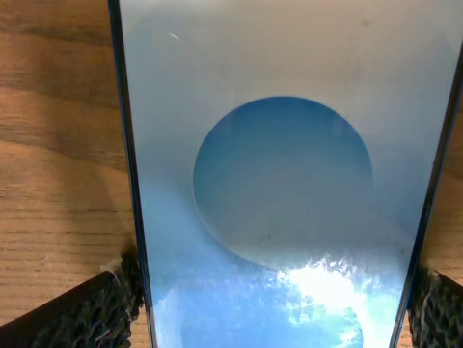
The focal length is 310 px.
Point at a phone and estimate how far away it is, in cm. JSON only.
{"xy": [289, 95], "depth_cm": 7.4}
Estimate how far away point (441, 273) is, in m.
0.096
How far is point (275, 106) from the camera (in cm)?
7.5
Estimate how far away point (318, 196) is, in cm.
8.2
